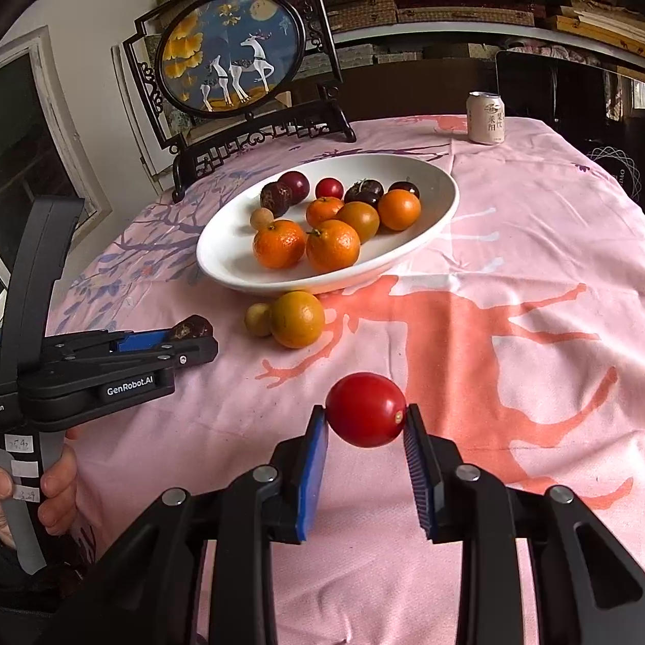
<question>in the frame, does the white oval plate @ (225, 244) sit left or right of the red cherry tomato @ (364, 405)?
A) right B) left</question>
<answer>B) left</answer>
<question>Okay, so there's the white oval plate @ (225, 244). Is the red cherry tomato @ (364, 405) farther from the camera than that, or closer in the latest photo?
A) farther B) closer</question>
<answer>B) closer</answer>
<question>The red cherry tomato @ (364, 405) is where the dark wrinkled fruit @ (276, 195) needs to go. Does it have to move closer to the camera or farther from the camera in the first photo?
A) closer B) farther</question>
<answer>A) closer</answer>
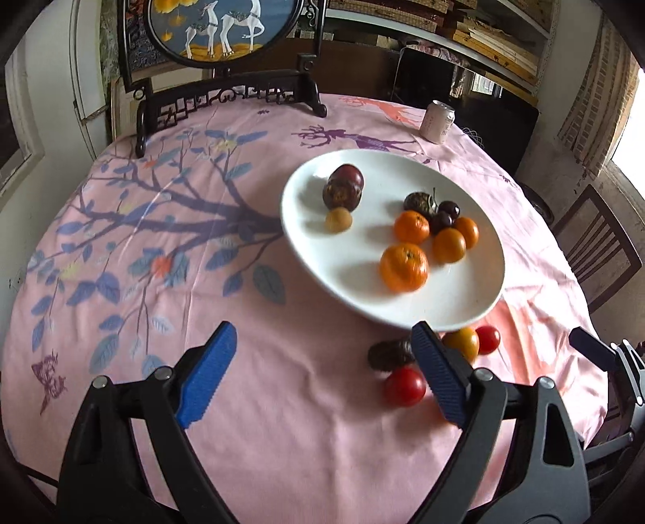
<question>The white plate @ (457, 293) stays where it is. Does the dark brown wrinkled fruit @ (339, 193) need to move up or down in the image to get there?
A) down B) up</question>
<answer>A) down</answer>
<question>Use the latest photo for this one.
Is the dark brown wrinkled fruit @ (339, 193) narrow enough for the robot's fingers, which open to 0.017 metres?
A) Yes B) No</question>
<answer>B) No</answer>
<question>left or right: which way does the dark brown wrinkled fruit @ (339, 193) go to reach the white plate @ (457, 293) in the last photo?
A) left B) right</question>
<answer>B) right</answer>
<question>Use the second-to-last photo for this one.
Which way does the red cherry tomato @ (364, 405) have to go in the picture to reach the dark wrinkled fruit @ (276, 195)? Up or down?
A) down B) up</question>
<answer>B) up</answer>
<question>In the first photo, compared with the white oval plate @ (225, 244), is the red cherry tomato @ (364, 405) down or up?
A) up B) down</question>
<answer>B) down</answer>
